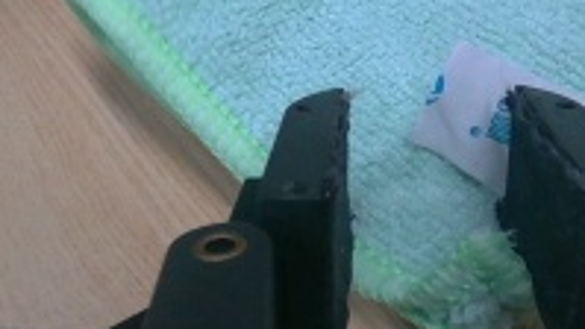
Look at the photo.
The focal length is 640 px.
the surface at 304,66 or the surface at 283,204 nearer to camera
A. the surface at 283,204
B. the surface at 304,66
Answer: A
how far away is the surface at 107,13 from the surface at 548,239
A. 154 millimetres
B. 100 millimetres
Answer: B
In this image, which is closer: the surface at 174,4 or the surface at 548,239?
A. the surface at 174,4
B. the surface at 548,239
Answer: B
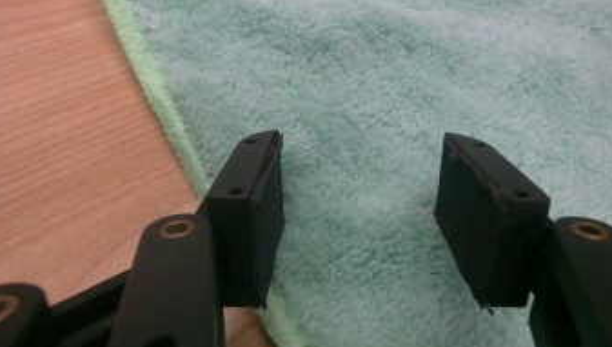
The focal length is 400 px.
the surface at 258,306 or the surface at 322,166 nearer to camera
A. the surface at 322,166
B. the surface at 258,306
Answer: B
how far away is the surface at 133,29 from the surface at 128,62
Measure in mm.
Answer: 12 millimetres
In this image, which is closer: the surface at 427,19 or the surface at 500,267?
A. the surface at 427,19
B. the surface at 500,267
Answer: B
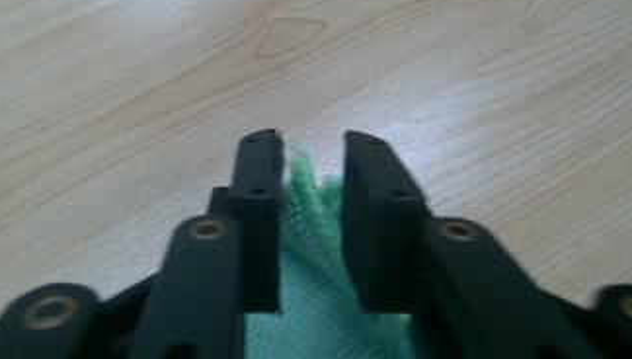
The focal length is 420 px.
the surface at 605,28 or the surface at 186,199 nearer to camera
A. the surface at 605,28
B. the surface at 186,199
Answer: B
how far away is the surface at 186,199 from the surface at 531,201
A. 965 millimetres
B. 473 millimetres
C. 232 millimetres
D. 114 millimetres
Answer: D
